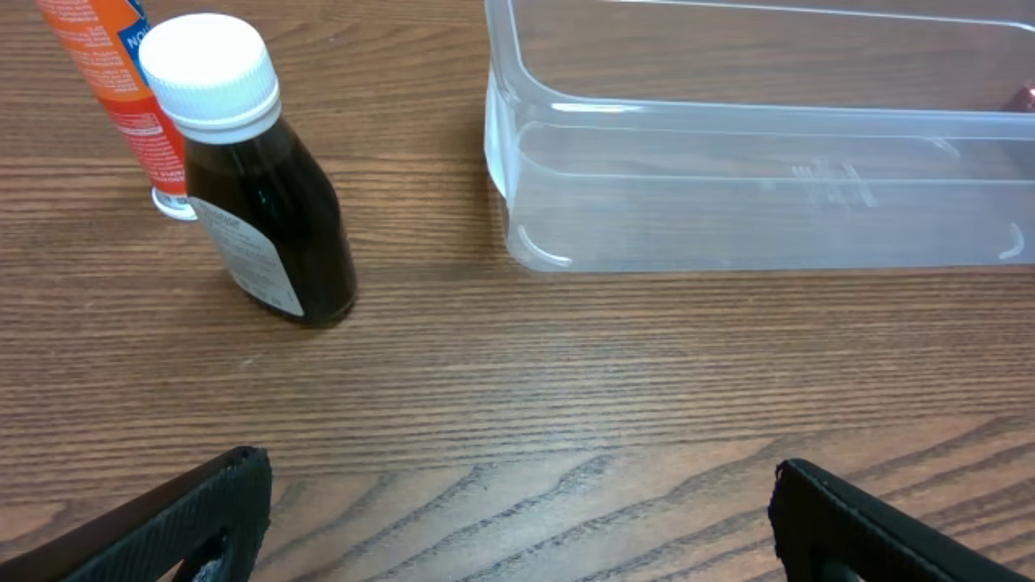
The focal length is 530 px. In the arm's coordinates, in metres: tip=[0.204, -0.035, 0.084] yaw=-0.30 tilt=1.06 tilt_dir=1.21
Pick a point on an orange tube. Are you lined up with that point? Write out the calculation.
Orange tube: pixel (102, 26)
Spot straight below the gripper: (482, 554)
Gap right in the image ≈ -0.134 m
Gap up in the image ≈ 0.138 m
Image right, in the arm's axes = (cos(yaw), sin(yaw)) = (cos(-0.30), sin(-0.30)) = (0.955, -0.296)
Image up, in the arm's axes = (-sin(yaw), cos(yaw)) = (0.296, 0.955)
Move = gap right × image right + gap up × image up = -0.134 × (0.955, -0.296) + 0.138 × (0.296, 0.955) = (-0.087, 0.171) m
Goal = tip + move = (0.204, -0.035) + (-0.087, 0.171) = (0.117, 0.136) m
Length of the move = √((-0.087)² + 0.171²) = 0.192 m
Lined up (within 0.02 m)? 0.192 ≥ 0.02, so no
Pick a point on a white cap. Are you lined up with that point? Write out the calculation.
White cap: pixel (206, 65)
Spot straight below the gripper: (482, 554)
Gap right in the image ≈ -0.078 m
Gap up in the image ≈ 0.091 m
Image right, in the arm's axes = (cos(yaw), sin(yaw)) = (cos(-0.30), sin(-0.30)) = (0.955, -0.296)
Image up, in the arm's axes = (-sin(yaw), cos(yaw)) = (0.296, 0.955)
Move = gap right × image right + gap up × image up = -0.078 × (0.955, -0.296) + 0.091 × (0.296, 0.955) = (-0.048, 0.110) m
Goal = tip + move = (0.204, -0.035) + (-0.048, 0.110) = (0.156, 0.075) m
Length of the move = √((-0.048)² + 0.110²) = 0.120 m
Lined up (within 0.02 m)? 0.120 ≥ 0.02, so no
